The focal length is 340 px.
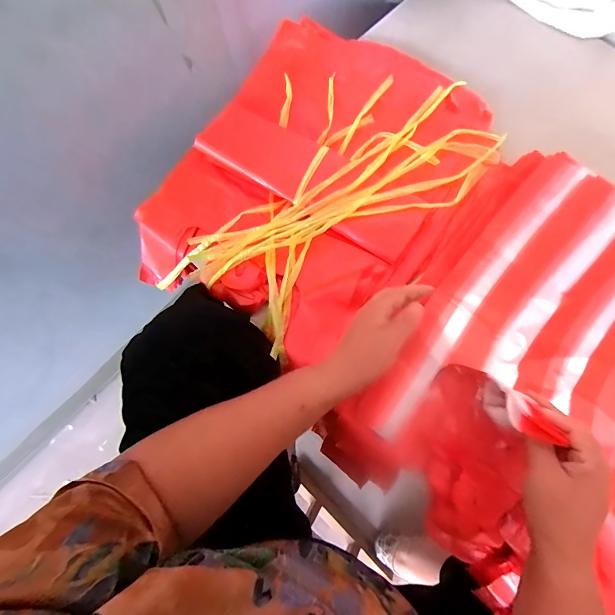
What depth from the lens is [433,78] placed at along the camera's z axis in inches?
22.27

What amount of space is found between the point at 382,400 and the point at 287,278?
20.7cm

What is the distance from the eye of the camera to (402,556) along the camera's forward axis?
0.74 metres

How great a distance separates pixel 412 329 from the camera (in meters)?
0.36

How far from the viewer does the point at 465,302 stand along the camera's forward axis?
0.46m

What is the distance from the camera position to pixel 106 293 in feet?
2.81

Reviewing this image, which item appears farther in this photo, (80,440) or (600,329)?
(80,440)

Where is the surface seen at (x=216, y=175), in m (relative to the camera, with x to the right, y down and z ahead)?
(-0.135, -0.196, 0.506)

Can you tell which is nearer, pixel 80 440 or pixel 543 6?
pixel 543 6

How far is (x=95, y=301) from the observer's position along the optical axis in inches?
33.51

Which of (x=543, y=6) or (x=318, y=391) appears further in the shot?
(x=543, y=6)

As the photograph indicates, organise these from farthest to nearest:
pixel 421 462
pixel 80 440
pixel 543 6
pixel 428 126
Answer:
pixel 80 440 > pixel 543 6 > pixel 428 126 > pixel 421 462

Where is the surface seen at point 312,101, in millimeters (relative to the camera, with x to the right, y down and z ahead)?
(8, -342, 566)

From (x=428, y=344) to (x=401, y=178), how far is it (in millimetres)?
251

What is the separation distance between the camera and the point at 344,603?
29.1 centimetres

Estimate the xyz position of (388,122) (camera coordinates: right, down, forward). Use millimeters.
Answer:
(131, -297, 546)

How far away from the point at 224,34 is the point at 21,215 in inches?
17.65

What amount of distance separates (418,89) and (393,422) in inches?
20.63

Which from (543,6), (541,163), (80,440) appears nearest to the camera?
(541,163)

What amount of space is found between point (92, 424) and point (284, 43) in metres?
0.98

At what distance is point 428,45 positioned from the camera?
814mm

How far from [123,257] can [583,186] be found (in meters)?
0.94

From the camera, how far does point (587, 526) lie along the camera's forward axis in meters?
0.30
